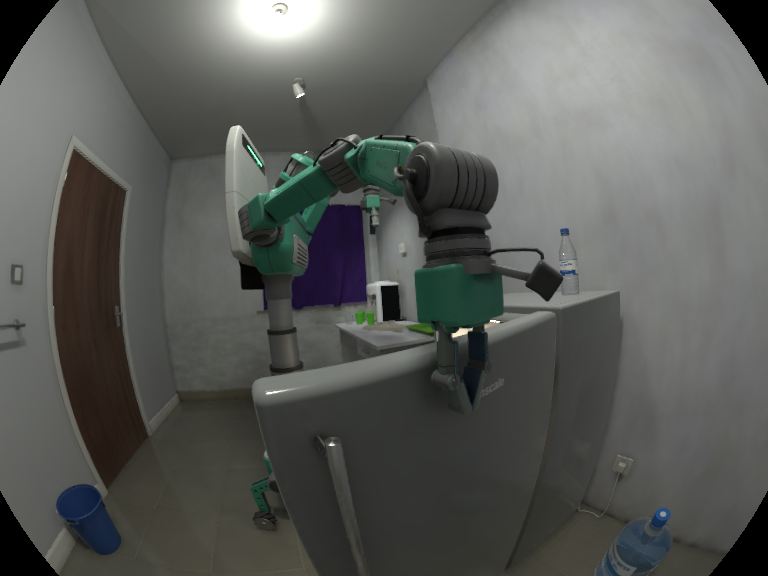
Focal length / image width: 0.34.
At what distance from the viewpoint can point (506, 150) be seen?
1.094 m

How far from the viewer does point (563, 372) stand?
1.512 feet

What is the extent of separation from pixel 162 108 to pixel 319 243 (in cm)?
212.2

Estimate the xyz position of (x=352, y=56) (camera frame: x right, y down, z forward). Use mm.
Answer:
(-221, -1622, 1318)

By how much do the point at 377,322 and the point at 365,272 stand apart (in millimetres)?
680

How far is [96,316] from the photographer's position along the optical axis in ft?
3.093

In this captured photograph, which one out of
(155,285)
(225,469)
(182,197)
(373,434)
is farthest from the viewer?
(182,197)

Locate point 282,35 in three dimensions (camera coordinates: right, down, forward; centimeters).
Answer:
(-63.9, -159.1, 100.7)

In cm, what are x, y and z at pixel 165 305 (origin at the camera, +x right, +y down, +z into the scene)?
(-226.7, 18.2, 204.8)

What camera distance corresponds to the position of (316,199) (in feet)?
1.797

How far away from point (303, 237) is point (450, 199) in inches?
36.33

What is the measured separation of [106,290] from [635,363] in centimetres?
287.5

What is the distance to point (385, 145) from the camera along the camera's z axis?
0.306m

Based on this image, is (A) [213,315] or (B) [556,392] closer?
(B) [556,392]

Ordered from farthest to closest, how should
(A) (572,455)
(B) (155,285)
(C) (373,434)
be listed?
(B) (155,285)
(A) (572,455)
(C) (373,434)

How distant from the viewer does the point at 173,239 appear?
2093mm

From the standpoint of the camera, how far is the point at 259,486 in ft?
2.614

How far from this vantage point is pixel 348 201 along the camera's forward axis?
111.78 inches

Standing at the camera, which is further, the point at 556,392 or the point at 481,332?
the point at 556,392

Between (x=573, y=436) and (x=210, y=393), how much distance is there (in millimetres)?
2988

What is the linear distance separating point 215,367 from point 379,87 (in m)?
3.045

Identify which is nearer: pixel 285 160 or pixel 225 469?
pixel 225 469

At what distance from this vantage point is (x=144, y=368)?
4.903 feet
